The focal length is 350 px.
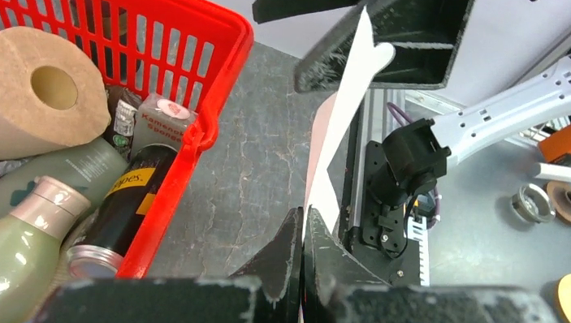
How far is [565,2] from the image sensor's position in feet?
1.86

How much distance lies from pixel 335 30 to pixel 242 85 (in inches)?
18.09

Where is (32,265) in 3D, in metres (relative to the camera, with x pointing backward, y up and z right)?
(-0.298, -0.086, -0.207)

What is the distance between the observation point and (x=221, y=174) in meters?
0.51

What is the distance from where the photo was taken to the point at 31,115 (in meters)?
0.31

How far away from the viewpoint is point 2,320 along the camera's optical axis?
11.02 inches

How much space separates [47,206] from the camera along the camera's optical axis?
0.32 meters

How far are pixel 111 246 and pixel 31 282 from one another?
0.258 feet

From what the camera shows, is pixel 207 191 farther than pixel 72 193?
Yes

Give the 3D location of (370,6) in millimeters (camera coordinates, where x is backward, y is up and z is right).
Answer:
(-157, 70, 39)

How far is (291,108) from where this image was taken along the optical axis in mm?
617

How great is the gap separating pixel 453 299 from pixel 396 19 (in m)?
0.16

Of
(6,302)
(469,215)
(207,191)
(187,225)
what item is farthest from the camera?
(469,215)

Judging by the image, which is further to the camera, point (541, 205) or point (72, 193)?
point (541, 205)

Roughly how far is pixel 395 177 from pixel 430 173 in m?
0.05

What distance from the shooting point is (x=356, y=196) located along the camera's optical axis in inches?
21.36

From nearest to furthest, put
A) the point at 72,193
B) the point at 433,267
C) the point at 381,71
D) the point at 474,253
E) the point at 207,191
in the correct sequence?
the point at 381,71 < the point at 72,193 < the point at 207,191 < the point at 433,267 < the point at 474,253

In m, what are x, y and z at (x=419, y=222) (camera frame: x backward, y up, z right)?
(-0.558, -0.101, 0.220)

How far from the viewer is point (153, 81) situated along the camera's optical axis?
425 millimetres

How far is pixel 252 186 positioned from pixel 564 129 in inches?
27.18

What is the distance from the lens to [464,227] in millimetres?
579

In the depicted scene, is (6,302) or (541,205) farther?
(541,205)

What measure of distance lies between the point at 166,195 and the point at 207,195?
26.9 centimetres
